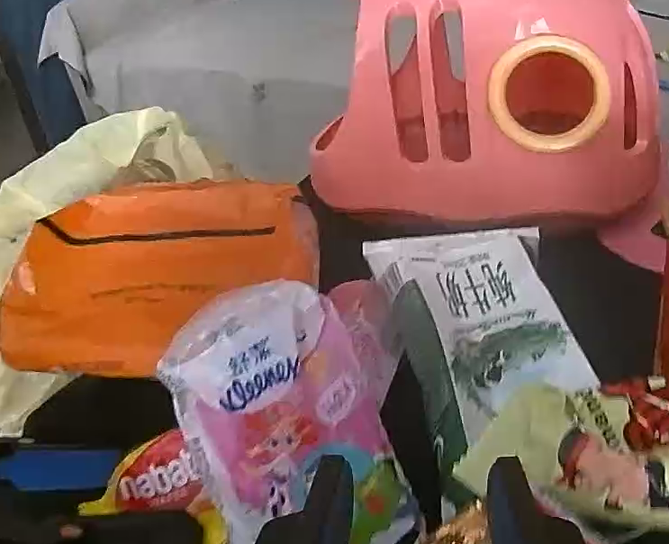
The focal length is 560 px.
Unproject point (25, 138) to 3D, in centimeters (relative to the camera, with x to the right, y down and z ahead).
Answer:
(-164.8, -73.2, 255.1)

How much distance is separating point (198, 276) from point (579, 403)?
164 mm

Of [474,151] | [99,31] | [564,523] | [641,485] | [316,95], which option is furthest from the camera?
[99,31]

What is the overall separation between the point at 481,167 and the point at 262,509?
0.622 ft

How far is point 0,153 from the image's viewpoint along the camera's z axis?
2.498 metres

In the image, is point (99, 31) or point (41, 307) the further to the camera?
point (99, 31)

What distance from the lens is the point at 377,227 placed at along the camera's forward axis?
1.060 feet

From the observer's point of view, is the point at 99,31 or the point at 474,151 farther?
the point at 99,31

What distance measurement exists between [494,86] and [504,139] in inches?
1.08

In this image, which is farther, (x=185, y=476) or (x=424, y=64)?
(x=424, y=64)

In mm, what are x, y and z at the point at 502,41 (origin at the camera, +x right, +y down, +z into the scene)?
(72, -106, 229)

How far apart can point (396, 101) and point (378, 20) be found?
42mm

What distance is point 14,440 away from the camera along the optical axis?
0.195 metres

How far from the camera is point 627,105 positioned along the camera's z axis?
9.42 inches

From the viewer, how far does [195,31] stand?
1347 mm

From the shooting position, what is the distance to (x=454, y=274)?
0.235 metres

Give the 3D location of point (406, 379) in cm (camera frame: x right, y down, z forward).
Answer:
(3.0, 4.5, 22.7)

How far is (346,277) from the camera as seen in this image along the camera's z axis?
294mm

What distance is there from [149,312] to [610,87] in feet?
0.747

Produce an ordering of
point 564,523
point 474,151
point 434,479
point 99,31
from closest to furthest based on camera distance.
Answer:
point 564,523
point 434,479
point 474,151
point 99,31

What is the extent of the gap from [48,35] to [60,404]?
6.322ft

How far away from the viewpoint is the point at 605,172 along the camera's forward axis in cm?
25.0

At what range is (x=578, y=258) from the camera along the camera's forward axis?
265mm
